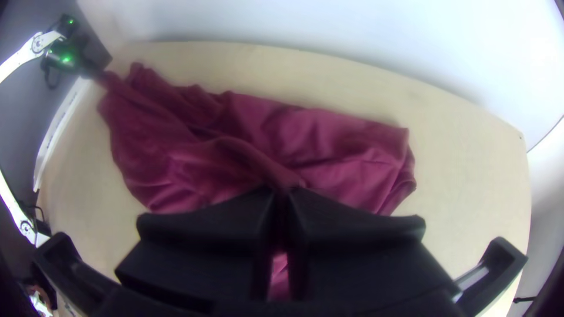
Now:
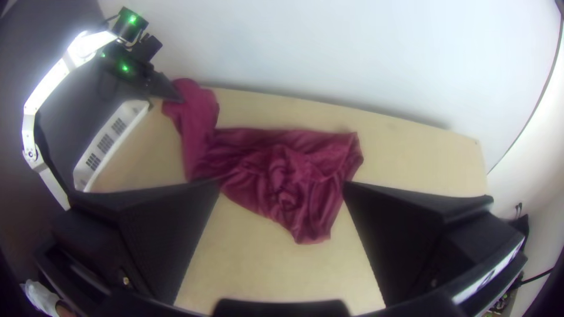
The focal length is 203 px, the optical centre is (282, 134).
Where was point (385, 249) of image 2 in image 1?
on the gripper
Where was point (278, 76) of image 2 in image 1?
[237, 18]
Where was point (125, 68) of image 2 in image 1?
moved
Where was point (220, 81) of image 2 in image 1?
[172, 35]
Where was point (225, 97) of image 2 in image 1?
[165, 52]
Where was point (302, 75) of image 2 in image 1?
[269, 13]
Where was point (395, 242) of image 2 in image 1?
on the gripper
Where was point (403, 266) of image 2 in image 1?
on the gripper
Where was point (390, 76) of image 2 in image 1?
[407, 16]
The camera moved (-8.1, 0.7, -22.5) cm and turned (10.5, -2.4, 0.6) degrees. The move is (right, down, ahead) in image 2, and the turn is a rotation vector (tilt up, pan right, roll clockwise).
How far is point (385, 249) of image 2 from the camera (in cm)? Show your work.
In image 1: it moves with the camera, so can't triangulate
Estimated depth ≈ 6.5 cm
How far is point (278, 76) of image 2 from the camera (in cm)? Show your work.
In image 1: (237, 18)
Lens distortion: too large to triangulate
Estimated depth ≈ 70.7 cm
